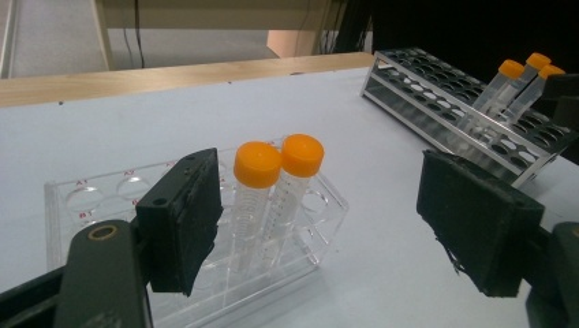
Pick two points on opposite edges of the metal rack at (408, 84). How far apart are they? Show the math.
True size ≈ 24.4 cm
Edges: (372, 68), (546, 162)
Size in the image = sqrt((546 - 372)^2 + (162 - 68)^2) = 198 px
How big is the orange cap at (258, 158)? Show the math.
True size ≈ 2.2 cm
Edges: (253, 187), (262, 142)
Size in the image = sqrt((262 - 253)^2 + (187 - 142)^2) = 46 px
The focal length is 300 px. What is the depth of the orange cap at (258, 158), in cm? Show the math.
Depth = focal length * true size / size in the image = 300 * 2.2 / 46 = 14.3 cm
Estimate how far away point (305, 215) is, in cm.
18.1
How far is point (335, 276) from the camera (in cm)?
23.0
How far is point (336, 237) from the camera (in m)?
0.258
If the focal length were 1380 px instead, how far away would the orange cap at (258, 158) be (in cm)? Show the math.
Depth = focal length * true size / size in the image = 1380 * 2.2 / 46 = 66.0 cm
